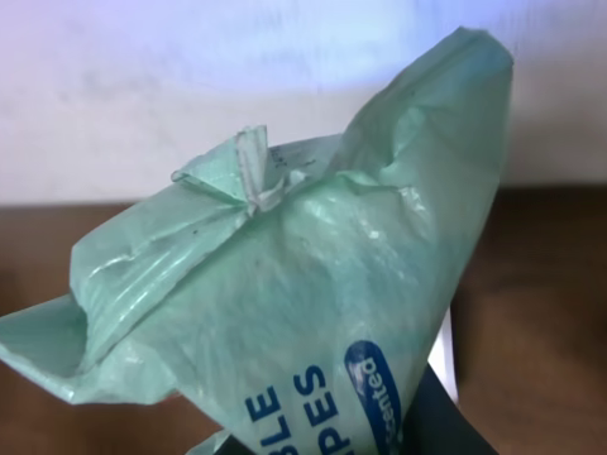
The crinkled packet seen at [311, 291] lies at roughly 6.5 cm from the camera.
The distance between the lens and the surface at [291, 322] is 6.4 cm.
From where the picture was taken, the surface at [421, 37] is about 18.6 cm away.
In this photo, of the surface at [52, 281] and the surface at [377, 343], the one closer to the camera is the surface at [377, 343].
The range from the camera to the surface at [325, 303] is 6.4 cm.
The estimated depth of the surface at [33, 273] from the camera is 44.6 cm.
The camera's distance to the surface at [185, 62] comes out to 23.4 cm.
